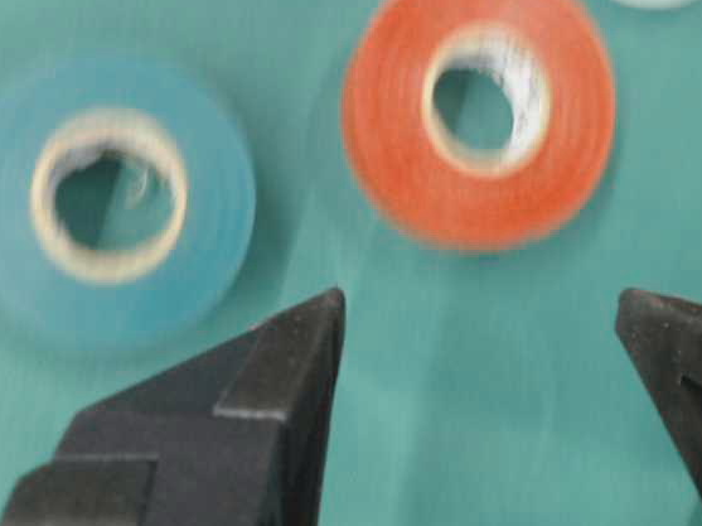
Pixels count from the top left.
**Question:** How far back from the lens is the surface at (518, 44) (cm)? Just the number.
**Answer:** 22.6

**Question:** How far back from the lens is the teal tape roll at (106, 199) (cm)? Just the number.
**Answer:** 21.8

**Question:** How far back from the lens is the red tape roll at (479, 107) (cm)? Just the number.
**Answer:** 24.3

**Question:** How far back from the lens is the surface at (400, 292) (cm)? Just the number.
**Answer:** 23.4

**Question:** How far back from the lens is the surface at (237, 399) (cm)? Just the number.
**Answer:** 9.5

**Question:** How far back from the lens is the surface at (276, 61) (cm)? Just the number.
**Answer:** 23.1

